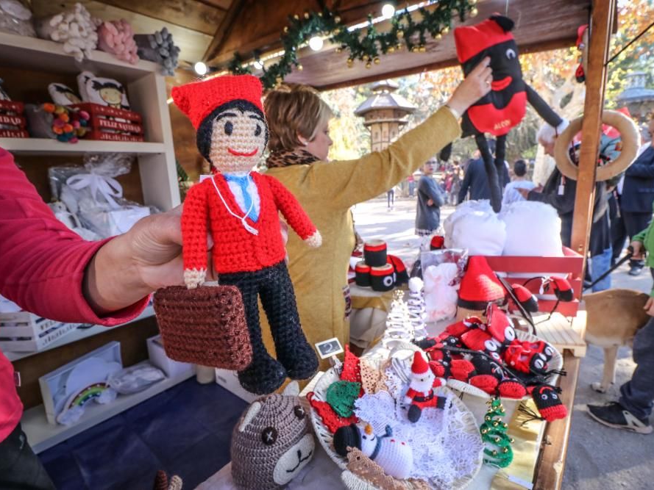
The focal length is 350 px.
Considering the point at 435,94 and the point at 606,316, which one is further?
the point at 435,94

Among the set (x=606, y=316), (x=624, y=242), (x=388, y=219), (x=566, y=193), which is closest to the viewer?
(x=606, y=316)

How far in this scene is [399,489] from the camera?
0.50m

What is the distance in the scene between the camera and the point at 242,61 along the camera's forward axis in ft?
6.92

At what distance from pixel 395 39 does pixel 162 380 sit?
2.01 metres

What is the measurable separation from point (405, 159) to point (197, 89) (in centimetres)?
57

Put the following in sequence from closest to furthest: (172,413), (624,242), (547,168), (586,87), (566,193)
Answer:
(586,87) < (172,413) < (566,193) < (624,242) < (547,168)

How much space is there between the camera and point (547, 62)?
4987 mm

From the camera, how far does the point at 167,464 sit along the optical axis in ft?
4.66

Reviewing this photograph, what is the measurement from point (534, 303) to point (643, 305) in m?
0.78

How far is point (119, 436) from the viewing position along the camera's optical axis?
1.58 metres

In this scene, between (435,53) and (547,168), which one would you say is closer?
(435,53)

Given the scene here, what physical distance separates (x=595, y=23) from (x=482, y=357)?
1144 mm

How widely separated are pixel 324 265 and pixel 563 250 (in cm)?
101

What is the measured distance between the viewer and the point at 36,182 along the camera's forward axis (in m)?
1.54

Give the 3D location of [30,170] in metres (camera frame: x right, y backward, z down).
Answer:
(-1.25, -1.52, -0.31)

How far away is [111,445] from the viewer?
5.02ft

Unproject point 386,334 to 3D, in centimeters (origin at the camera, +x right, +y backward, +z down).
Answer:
(17, -97, 25)

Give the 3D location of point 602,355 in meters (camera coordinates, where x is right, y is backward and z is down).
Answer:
(1.68, -2.04, 0.68)

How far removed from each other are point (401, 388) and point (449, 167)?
10931 mm

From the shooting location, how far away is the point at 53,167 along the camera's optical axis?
1503mm

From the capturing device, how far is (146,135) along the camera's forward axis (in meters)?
1.67

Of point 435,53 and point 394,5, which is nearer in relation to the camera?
point 394,5
